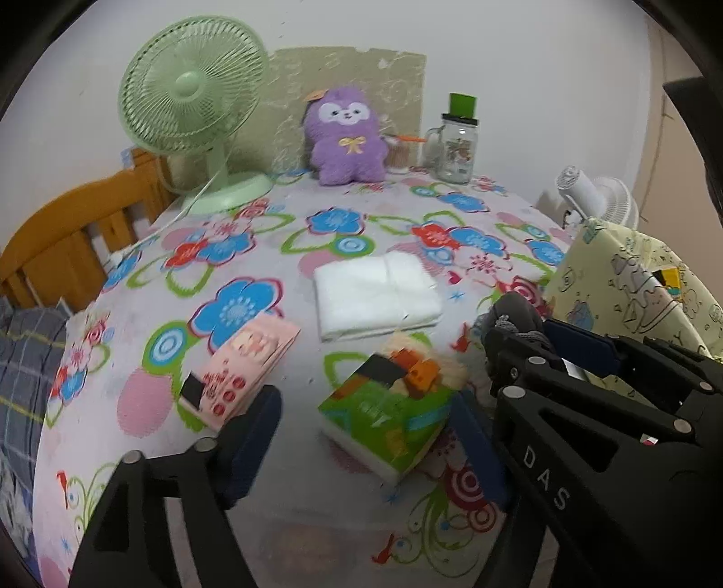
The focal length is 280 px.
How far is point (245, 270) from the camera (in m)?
0.252
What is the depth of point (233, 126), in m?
0.290
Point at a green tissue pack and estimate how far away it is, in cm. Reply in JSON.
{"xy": [389, 410], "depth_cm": 12.9}
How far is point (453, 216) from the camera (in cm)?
35.6
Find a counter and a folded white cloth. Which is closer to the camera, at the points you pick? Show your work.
Counter: at (279, 371), depth ≈ 17.2 cm
Folded white cloth: at (375, 294), depth ≈ 19.4 cm
Comparison: 17.2 < 19.4
Closer to the camera: counter
